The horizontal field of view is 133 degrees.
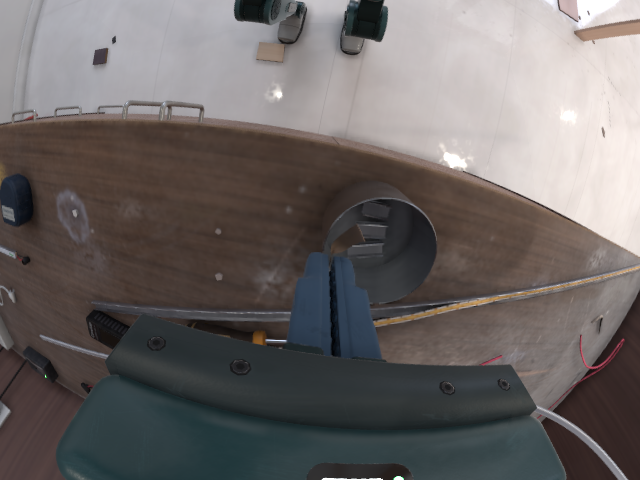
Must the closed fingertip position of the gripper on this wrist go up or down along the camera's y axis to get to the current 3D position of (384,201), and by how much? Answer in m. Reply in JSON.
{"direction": "up", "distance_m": 0.049}

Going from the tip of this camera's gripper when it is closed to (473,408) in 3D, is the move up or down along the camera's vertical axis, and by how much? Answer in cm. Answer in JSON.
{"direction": "down", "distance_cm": 2.4}

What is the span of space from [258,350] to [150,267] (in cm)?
25.3

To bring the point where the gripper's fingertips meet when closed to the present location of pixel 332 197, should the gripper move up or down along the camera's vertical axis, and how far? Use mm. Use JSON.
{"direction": "up", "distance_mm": 51}

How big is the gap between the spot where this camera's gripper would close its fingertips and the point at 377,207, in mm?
91

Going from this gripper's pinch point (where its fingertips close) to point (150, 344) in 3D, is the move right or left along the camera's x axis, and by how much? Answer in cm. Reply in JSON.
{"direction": "left", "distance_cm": 4.3}

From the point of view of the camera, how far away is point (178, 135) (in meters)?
0.201

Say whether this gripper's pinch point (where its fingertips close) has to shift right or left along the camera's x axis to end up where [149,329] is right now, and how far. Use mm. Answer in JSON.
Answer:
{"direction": "left", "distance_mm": 45}

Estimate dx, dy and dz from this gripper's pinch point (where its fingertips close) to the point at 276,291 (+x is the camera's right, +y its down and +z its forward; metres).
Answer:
(-0.046, 0.033, 0.107)

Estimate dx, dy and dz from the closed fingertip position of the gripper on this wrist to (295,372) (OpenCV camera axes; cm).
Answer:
(-0.9, 1.3, -9.5)

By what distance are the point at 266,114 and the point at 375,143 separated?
0.472m

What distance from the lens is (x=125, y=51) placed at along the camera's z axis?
2.923 feet

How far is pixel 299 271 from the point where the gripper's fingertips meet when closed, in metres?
0.101

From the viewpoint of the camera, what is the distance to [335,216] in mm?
179

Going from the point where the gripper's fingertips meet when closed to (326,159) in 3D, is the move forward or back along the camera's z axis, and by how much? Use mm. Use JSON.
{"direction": "forward", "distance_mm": 58}

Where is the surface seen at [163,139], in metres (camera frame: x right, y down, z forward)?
(-0.136, -0.087, 0.202)

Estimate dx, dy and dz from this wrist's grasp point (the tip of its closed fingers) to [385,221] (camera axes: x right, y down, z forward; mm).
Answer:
(51, -32, 77)

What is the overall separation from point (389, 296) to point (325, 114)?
101.6 cm

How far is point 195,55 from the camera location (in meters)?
0.935

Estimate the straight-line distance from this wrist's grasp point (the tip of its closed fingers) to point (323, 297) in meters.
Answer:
0.043
